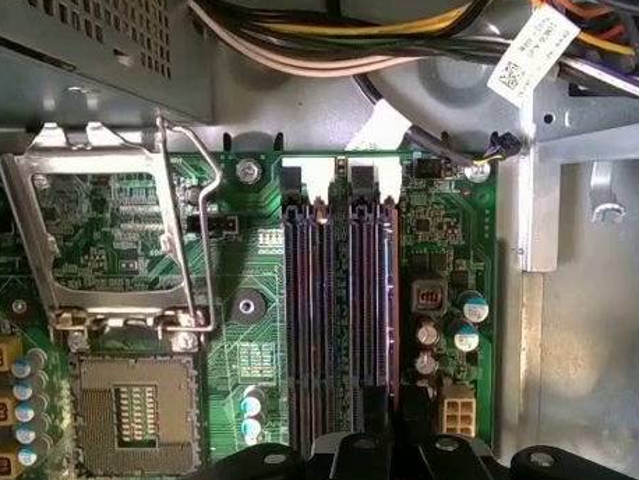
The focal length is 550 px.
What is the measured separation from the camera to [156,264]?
0.181 meters

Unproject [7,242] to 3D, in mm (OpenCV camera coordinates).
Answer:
(-101, 1, 183)

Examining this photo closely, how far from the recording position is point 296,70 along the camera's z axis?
16.6cm

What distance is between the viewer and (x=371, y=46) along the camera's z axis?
0.168 metres

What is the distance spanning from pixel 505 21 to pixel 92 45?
124mm

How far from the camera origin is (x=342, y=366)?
17.5 centimetres

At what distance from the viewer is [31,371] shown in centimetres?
18.3

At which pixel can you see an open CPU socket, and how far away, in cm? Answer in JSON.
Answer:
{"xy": [129, 415], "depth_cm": 18.7}

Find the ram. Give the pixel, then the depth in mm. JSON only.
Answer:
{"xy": [388, 302], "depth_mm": 166}

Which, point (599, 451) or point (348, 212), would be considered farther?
point (599, 451)

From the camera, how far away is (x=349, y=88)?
17.9 cm

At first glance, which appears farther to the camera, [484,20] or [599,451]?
[599,451]

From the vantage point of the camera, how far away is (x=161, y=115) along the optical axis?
0.145 metres

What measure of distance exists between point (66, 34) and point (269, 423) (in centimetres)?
13.5

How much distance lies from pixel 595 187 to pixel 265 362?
0.386 ft

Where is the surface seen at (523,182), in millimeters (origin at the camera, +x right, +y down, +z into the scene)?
(68, -19, 178)

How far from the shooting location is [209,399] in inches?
7.28

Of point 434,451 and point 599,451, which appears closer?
point 434,451

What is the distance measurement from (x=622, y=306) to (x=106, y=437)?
18.3cm
